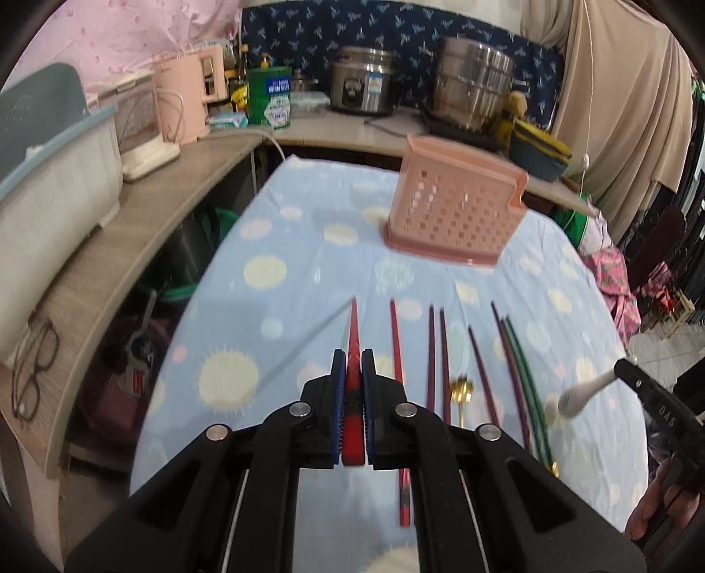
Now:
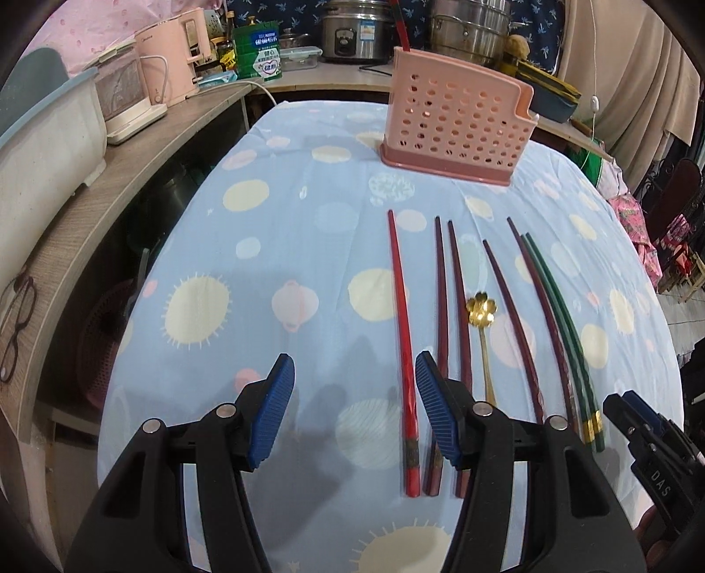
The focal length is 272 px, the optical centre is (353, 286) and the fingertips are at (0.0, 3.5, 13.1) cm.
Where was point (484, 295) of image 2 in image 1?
[465, 376]
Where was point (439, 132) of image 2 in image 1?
[439, 223]
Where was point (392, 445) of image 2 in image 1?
[390, 490]
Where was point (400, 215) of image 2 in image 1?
[400, 304]
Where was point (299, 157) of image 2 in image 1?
[312, 234]
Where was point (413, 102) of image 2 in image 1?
[419, 196]
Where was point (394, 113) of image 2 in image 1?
[400, 202]
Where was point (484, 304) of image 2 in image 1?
[463, 385]
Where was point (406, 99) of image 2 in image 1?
[413, 192]
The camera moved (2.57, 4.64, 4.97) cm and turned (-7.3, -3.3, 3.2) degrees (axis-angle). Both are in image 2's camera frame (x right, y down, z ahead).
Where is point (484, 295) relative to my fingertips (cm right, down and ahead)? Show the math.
Match in image 1: (465, 376)
Lens distortion: too large to triangulate
Estimated depth: about 19.5 cm
Right of the camera: about 10.3 cm
Down from the camera: about 0.7 cm
From the fingertips = (right, down, depth) - fingertips = (10.3, 0.7, 19.5) - (0.0, 3.5, 13.1) = (10.3, -2.8, 6.4) cm
Would closing now pinch that exact spot? no
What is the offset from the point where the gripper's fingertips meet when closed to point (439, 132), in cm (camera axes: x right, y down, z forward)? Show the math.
Match in image 1: (439, 223)
Lens distortion: too large to triangulate
Estimated depth: about 26.3 cm
Right of the camera: about 9.9 cm
Down from the camera: about -17.5 cm
From the fingertips = (right, down, depth) - fingertips = (9.9, -17.5, 26.3) - (0.0, 3.5, 13.1) = (9.9, -21.0, 13.2) cm
Would closing now pinch that exact spot? no
